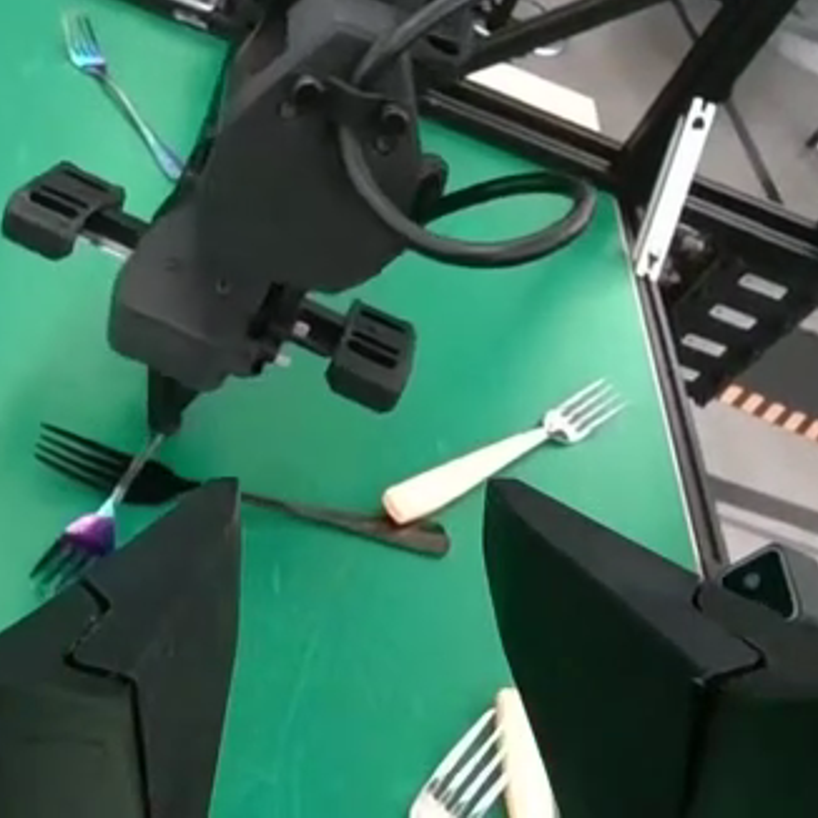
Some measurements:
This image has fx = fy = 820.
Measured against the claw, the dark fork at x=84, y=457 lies left.
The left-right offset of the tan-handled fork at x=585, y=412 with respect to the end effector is 0.174 m right.
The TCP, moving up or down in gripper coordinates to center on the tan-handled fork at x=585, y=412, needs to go 0.141 m down.
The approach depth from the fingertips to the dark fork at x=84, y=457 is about 0.241 m.
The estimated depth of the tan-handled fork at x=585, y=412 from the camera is 0.510 m.
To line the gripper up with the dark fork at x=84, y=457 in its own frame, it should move 0.105 m left and 0.108 m down.
